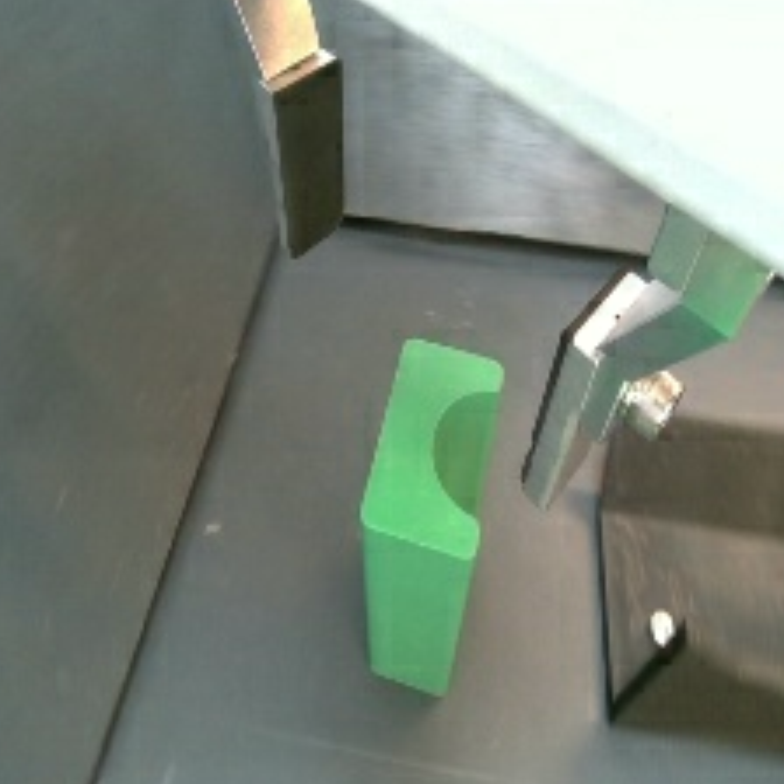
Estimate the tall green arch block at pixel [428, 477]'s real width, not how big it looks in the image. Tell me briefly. Somewhere near 3.4 cm.
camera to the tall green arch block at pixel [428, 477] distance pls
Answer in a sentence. The camera is 17.0 cm from the tall green arch block at pixel [428, 477].
